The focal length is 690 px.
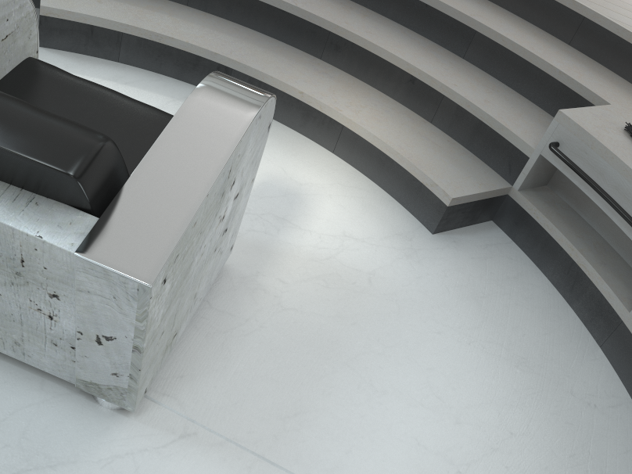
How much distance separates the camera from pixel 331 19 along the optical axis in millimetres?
2940

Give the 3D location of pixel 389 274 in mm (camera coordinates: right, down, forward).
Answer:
(246, 124, 2318)

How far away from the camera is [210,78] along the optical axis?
1.57 metres

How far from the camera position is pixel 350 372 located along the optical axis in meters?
1.93

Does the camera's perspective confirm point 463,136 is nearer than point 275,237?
No

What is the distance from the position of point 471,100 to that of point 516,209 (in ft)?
1.52

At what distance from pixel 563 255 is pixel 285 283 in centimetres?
106

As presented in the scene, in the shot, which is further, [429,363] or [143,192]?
[429,363]

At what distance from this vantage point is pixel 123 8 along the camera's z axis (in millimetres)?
2815

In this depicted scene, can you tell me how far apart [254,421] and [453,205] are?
1.18m

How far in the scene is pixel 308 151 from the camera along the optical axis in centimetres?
275

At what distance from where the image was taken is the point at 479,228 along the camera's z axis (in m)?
2.71

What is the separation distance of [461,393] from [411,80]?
4.58 feet

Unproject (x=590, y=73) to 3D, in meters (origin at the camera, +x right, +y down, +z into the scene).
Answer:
(1.13, -0.68, 2.89)

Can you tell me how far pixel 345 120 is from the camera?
270 centimetres

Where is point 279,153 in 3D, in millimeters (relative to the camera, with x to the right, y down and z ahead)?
(-141, -322, 2672)

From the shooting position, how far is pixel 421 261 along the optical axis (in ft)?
7.96

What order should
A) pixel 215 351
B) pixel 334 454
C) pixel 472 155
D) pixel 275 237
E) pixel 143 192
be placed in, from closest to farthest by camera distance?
1. pixel 143 192
2. pixel 334 454
3. pixel 215 351
4. pixel 275 237
5. pixel 472 155

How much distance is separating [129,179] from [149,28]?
1.62 metres

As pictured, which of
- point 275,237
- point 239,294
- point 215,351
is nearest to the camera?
point 215,351

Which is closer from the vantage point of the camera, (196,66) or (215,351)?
(215,351)

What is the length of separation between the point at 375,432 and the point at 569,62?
6.19ft

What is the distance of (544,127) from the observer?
9.06 ft
